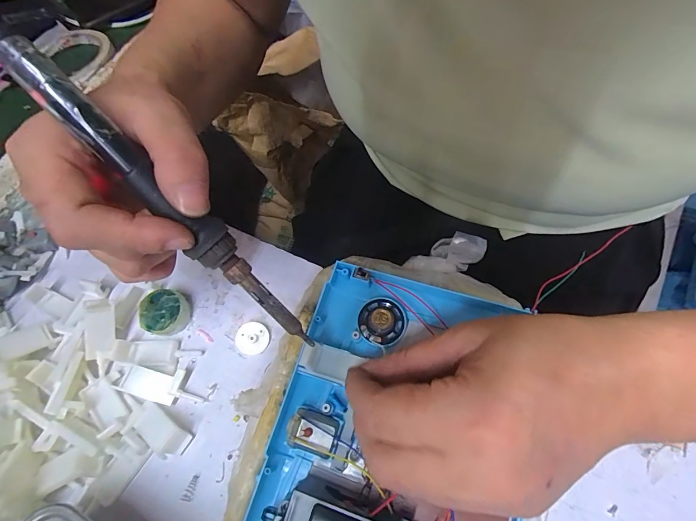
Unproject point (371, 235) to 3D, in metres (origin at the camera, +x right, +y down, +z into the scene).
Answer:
(0.023, -0.024, 0.338)

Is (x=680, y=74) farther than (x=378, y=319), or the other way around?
(x=378, y=319)

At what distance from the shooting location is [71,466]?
21.1 cm

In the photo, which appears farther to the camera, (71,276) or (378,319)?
(71,276)

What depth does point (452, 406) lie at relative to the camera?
0.424 feet

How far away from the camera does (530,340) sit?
0.142m

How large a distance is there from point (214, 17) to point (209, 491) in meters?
0.344

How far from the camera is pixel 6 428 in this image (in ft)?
0.720

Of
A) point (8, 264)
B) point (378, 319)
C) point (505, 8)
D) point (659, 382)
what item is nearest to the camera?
point (659, 382)

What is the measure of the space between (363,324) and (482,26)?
0.169 m

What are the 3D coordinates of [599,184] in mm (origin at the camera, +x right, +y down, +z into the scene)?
(143, -43, 201)

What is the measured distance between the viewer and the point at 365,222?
1.123 ft

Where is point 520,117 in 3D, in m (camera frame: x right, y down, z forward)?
(0.090, -0.074, 0.184)

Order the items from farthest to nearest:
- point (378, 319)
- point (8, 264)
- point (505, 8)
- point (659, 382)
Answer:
1. point (8, 264)
2. point (378, 319)
3. point (505, 8)
4. point (659, 382)

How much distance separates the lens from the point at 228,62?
29.2cm

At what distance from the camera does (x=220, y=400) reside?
0.244 m

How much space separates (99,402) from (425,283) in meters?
0.235

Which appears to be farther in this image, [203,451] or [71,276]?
[71,276]

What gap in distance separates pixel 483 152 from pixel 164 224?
175 millimetres

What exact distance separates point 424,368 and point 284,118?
50.2 cm

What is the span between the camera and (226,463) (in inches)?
8.93

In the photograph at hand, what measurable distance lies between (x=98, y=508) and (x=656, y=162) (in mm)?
376

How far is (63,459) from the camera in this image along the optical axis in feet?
0.705
